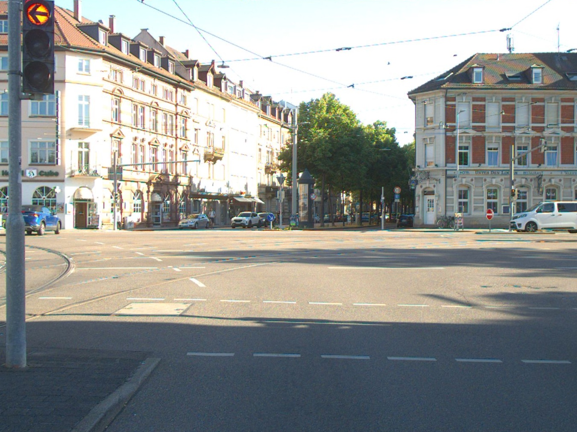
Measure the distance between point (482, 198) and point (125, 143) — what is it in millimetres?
31946

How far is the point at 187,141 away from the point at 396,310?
67419 mm

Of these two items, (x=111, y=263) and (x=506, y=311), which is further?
(x=111, y=263)

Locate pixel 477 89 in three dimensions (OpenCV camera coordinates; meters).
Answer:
(15.74, -10.04, 56.94)

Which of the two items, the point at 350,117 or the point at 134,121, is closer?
the point at 134,121

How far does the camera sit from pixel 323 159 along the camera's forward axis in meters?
67.7

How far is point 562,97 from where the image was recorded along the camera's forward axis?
57660 mm

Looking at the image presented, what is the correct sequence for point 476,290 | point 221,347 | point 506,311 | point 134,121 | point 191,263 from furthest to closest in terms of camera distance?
1. point 134,121
2. point 191,263
3. point 476,290
4. point 506,311
5. point 221,347

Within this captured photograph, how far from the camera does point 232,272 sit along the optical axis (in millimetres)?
15120

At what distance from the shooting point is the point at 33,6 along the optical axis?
6095 mm

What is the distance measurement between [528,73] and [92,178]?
38.0 m

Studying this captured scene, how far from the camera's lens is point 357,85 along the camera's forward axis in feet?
77.4

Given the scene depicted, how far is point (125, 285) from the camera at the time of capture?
12.6 meters

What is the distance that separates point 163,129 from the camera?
233 feet

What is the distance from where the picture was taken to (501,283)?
13.9m

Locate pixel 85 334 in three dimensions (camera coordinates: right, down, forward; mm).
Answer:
(-2279, 1265, 7793)

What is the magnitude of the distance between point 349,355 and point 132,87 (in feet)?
200

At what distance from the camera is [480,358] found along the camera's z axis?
7.07 m

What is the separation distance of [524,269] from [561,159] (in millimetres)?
44776

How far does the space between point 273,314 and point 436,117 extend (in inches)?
2010

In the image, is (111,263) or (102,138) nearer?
(111,263)

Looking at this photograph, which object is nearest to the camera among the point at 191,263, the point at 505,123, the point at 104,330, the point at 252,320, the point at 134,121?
the point at 104,330

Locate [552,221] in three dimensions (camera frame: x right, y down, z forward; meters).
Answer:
(15.96, 0.29, 41.47)
